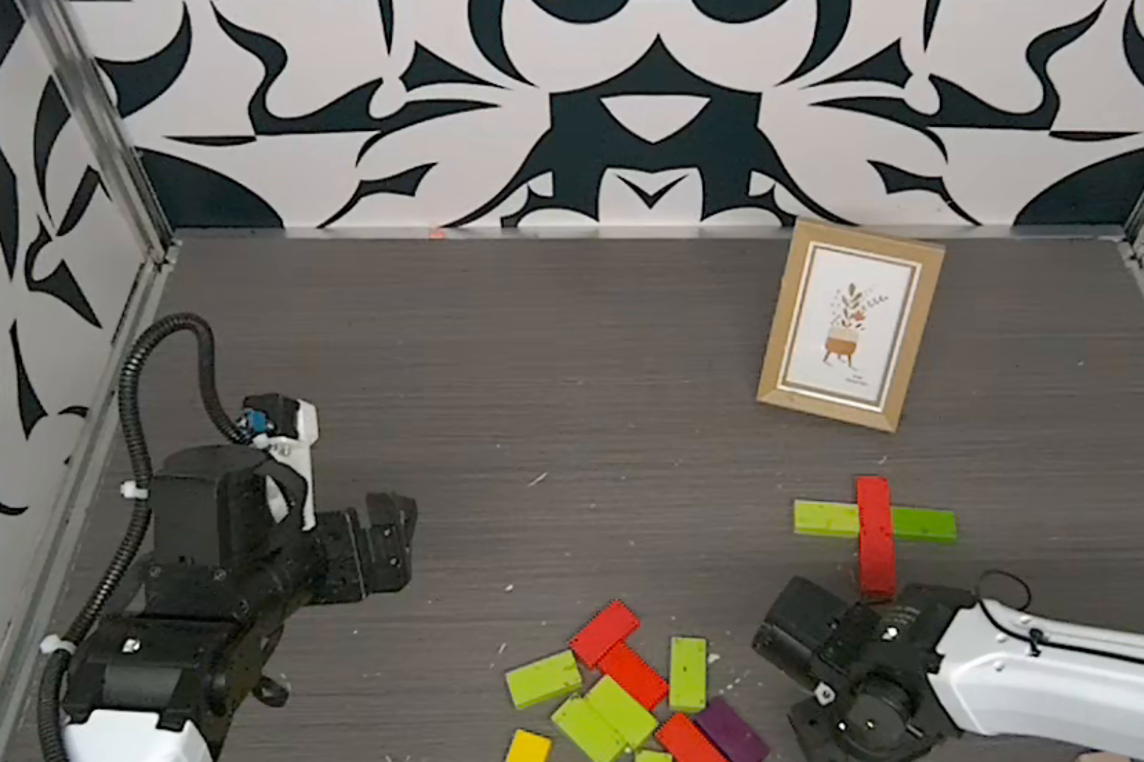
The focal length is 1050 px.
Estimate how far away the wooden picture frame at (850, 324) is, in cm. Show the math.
Opposite edges: (829, 417), (871, 230)
Actual size ≈ 19.3 cm
Apparent size = √((871 - 829)² + (417 - 230)²) = 192 px
Distance = focal length × actual size / apparent size = 1050 × 19.3 / 192 = 105.5 cm
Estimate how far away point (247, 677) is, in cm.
57.8
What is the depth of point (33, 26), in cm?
101.3
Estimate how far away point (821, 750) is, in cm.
77.2
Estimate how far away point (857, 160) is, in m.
1.192
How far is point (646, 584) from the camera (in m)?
0.947
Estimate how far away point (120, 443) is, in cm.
106.9
